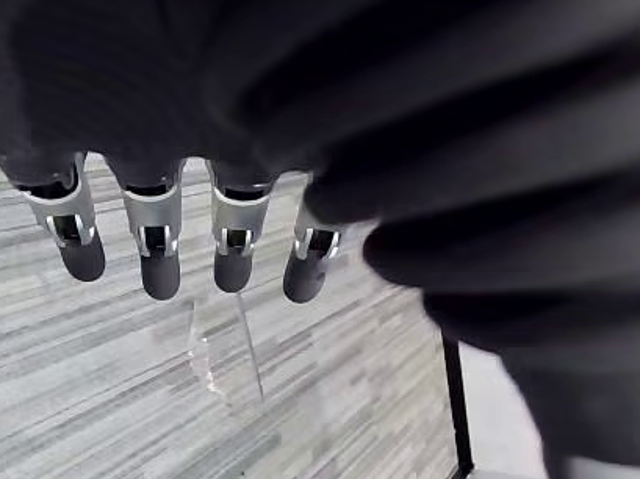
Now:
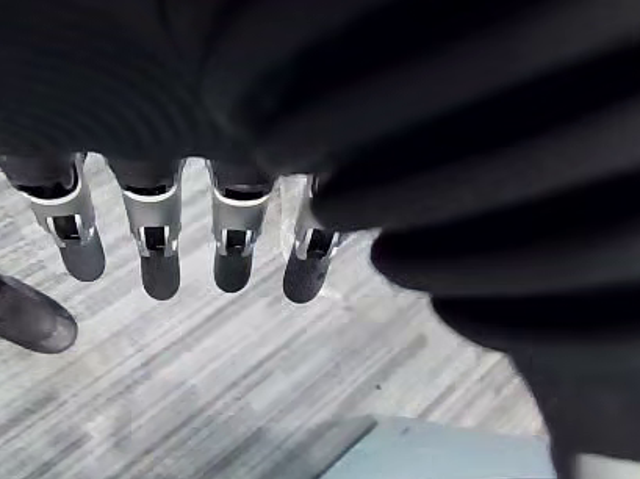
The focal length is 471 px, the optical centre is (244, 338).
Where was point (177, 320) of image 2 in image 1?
[96, 391]
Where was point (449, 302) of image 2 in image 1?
on the gripper
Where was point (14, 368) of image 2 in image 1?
out of view
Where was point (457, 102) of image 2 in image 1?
on the gripper
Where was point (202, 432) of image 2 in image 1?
out of view
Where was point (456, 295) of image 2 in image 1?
on the gripper
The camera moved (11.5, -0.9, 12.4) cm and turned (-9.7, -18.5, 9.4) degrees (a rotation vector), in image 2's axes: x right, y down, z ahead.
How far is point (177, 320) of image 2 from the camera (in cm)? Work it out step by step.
Same point in image 1: (96, 391)
Lens distortion: small
Without the rotation = (96, 391) rotated by (9.7, 18.5, -9.4) degrees = (256, 320)
Disparity in x = 256 - 177 = 79 px
Pixels from centre = 256 - 244 = 12 px
Depth = (focal length * move right - pixels from centre * move ahead) / disparity = (471 * 11.5 - 12 * 12.4) / 79 = (5416.5 - 148.8) / 79 = 5267.7 / 79 = 66.7 cm
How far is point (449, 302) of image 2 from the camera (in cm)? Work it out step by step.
Same point in image 1: it moves with the camera, so can't triangulate
Estimated depth: about 7.5 cm
